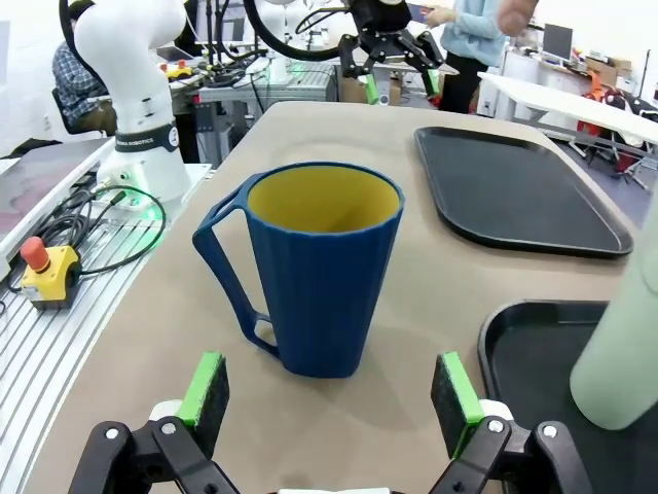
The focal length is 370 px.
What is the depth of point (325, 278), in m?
0.16
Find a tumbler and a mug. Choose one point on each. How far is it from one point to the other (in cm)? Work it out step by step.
Tumbler: pixel (627, 351), depth ≈ 15.4 cm
Mug: pixel (324, 268), depth ≈ 15.9 cm
Gap across the image ≈ 17.6 cm
Depth gap = 15.9 - 15.4 = 0.5 cm
Distance = √(gap across the image² + depth gap²) = √(17.6² + 0.5²) = 17.6 cm
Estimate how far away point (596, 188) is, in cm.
49.6
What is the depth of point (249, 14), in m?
0.53
